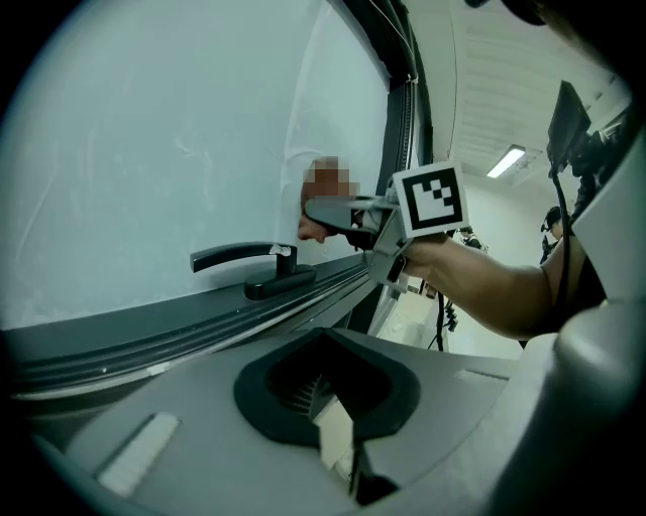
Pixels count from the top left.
distance camera to the point at 327,291 (centimeters): 24.6
foreground pick, the point at 450,171 vs the point at 415,239: point at 450,171
far object the point at 186,250 vs the point at 352,142: point at 352,142
camera-to-point at 290,209 distance (centimeters): 23.2
3D distance between the point at 351,254 and the point at 290,209 (centimeters): 28.9
true distance the point at 450,171 to the point at 186,250 (centimeters): 26.9
lens-to-point at 351,254 distance (centimeters): 47.5
